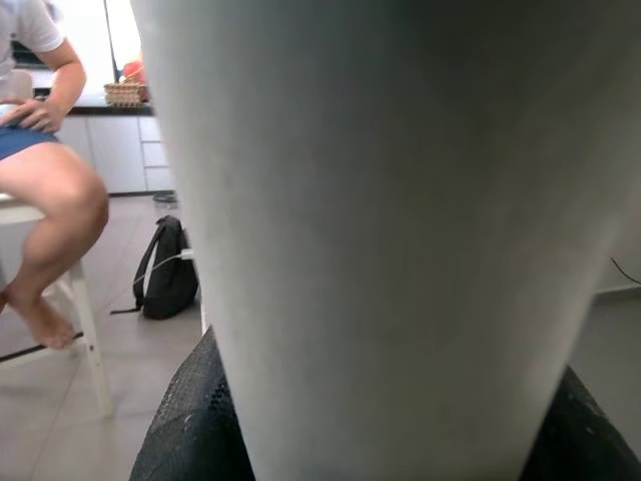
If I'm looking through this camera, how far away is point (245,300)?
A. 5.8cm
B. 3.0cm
A
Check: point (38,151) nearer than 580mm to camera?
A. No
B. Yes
A
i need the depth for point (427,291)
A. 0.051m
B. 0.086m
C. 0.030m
A
